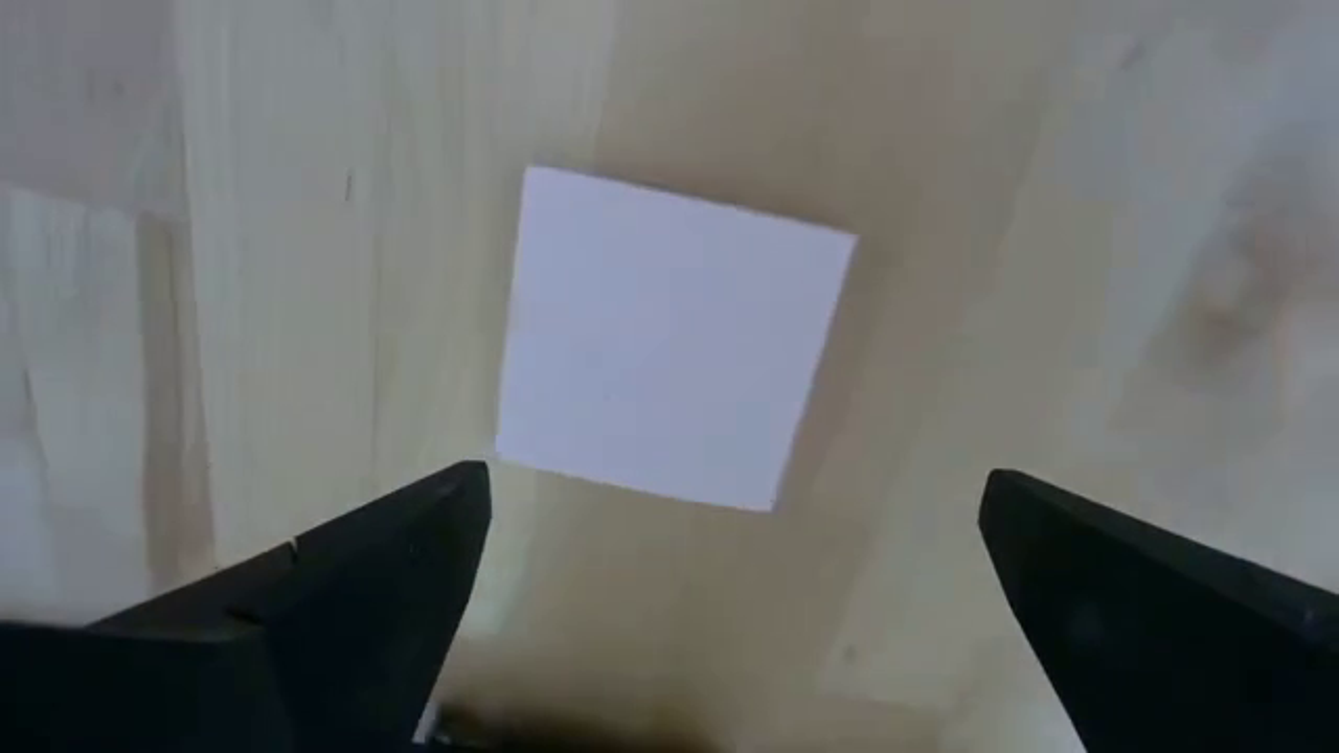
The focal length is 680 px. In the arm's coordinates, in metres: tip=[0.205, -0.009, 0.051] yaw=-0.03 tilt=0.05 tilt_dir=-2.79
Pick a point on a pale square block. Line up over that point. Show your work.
Pale square block: pixel (674, 341)
Where the gripper would land: (728, 363)
Offset right in the image ≈ -0.014 m
Offset up in the image ≈ 0.006 m
Image right, in the arm's axes = (cos(yaw), sin(yaw)) = (cos(-0.03), sin(-0.03)) = (1.000, -0.030)
Image up, in the arm's axes = (-sin(yaw), cos(yaw)) = (0.030, 1.000)
Move = offset right × image right + offset up × image up = -0.014 × (1.000, -0.030) + 0.006 × (0.030, 1.000) = (-0.014, 0.006) m
Goal = tip + move = (0.205, -0.009) + (-0.014, 0.006) = (0.191, -0.003) m
Distance to move = √((-0.014)² + 0.006²) = 0.015 m
Lined up before moving (within 0.02 m)? 0.015 < 0.02, so yes
